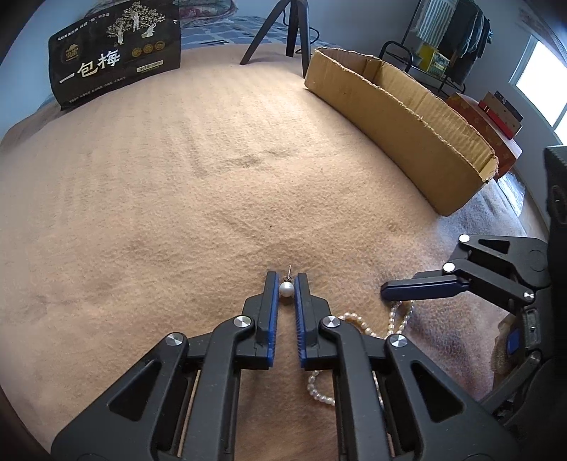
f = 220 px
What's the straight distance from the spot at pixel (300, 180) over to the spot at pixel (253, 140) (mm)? 60mm
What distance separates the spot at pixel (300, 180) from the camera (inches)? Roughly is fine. 7in
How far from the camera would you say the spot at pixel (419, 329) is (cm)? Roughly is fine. 12cm
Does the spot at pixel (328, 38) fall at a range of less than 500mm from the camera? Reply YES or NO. NO
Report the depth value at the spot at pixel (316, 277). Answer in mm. 131mm
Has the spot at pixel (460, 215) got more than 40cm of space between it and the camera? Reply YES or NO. NO
